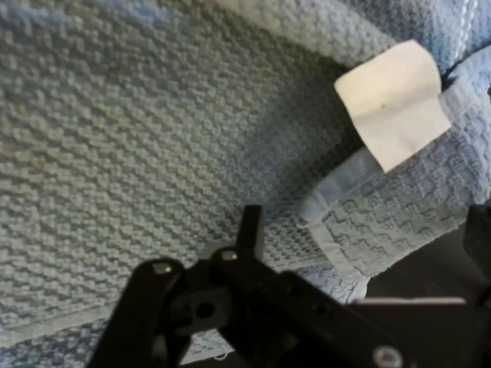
Question: I'd like the distance from the camera to the white tag. (Unit: cm)
Answer: 14.7

Question: 8 centimetres wide hole, the white tag pass or not
Answer: yes

